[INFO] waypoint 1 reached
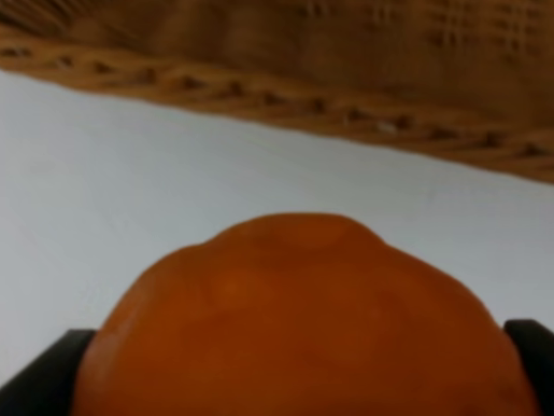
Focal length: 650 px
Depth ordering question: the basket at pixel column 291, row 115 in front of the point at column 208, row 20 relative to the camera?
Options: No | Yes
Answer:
Yes
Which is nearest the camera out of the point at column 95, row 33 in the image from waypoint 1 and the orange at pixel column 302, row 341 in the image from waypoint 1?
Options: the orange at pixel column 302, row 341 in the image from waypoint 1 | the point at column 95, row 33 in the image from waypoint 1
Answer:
the orange at pixel column 302, row 341 in the image from waypoint 1
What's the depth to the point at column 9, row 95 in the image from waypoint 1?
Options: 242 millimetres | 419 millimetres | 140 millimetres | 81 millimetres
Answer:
242 millimetres
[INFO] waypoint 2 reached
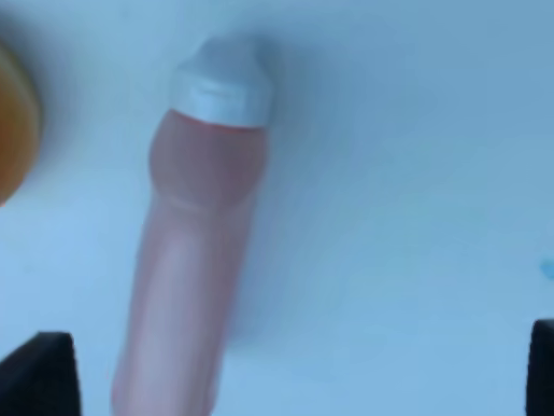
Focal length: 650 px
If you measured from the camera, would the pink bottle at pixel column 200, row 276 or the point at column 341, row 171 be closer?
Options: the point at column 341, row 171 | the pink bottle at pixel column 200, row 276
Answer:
the pink bottle at pixel column 200, row 276
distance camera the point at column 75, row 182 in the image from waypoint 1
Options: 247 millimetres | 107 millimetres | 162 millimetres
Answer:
247 millimetres
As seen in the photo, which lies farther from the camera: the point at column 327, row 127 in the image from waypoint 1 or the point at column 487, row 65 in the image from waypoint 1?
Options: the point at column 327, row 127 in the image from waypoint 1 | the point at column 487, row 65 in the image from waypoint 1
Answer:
the point at column 487, row 65 in the image from waypoint 1
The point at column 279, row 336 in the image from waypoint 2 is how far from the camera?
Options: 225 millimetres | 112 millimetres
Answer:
225 millimetres
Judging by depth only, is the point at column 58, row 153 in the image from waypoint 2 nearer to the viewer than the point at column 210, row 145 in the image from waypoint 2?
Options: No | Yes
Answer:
No
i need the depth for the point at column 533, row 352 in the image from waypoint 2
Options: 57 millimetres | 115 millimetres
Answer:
115 millimetres
